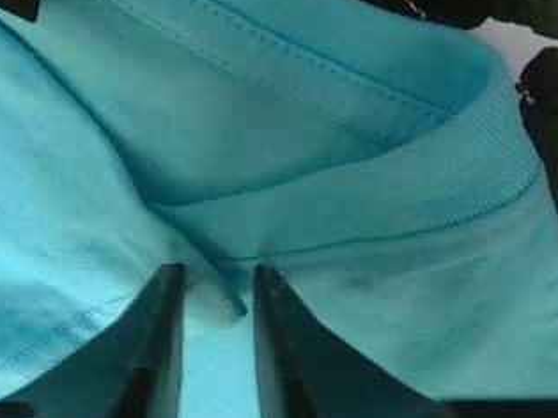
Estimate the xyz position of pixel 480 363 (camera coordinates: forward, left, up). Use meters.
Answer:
(0.148, -0.042, -0.032)

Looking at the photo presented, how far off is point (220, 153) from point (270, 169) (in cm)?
1.0

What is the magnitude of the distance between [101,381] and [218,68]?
0.061 meters

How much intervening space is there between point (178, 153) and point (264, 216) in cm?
2.2

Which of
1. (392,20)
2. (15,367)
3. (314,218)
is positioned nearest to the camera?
(392,20)

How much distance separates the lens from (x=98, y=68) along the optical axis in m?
0.128

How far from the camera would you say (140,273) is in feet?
0.510

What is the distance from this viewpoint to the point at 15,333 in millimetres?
182

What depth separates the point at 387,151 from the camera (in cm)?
12.5

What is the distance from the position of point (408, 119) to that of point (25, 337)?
0.393 feet

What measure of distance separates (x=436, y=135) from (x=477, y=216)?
18 mm

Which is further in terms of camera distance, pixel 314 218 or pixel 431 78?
pixel 314 218

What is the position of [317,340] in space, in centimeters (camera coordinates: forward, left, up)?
(10.2, -0.5, -1.9)

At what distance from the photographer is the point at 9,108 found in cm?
13.7

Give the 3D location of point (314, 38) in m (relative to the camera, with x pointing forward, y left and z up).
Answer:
(0.118, -0.006, 0.029)

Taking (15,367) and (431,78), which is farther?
(15,367)

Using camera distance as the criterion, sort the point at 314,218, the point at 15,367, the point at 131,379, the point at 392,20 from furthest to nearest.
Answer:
1. the point at 15,367
2. the point at 314,218
3. the point at 392,20
4. the point at 131,379

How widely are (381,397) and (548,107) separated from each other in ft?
0.207

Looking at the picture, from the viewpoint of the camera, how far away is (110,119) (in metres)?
0.136

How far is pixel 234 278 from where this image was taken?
0.502ft

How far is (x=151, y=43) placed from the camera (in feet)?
0.402

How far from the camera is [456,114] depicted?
11.6 centimetres

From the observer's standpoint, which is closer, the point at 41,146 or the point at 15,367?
the point at 41,146
